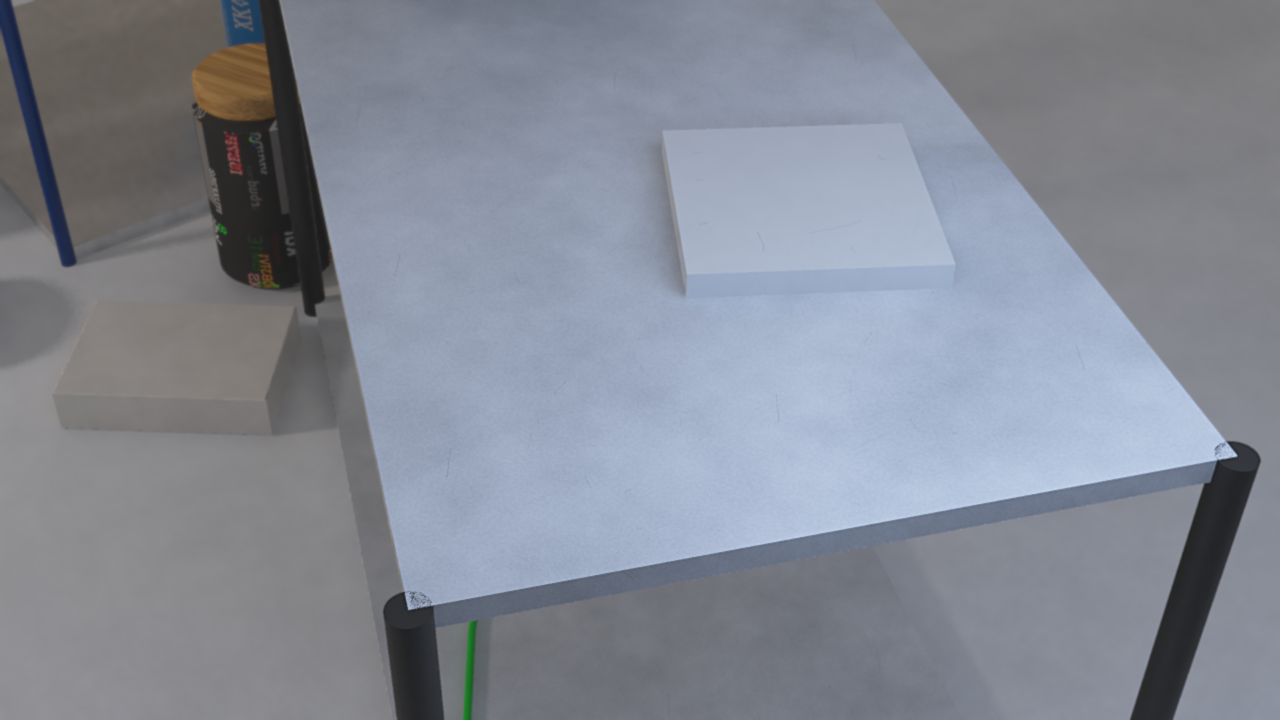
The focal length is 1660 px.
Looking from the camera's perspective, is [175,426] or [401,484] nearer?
[401,484]

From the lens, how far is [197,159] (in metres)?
1.06

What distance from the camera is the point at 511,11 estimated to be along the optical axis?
2.231 ft

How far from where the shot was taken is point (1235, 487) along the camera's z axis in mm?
476

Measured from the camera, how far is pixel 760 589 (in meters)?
0.78

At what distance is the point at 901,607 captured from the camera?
771mm

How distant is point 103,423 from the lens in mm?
869

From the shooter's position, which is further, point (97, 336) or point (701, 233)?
point (97, 336)

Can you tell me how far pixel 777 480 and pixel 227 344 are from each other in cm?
49.8

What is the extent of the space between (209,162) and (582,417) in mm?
501

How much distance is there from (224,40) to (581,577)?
2.764 ft

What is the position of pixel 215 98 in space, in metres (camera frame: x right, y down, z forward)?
(-0.227, -0.140, 0.887)

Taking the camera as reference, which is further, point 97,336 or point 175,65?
point 175,65

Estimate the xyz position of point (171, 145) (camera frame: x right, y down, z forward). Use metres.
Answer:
(-0.302, -0.138, 1.071)

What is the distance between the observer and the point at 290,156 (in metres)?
0.88

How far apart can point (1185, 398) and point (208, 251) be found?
660 mm

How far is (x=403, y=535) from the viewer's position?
0.45 m
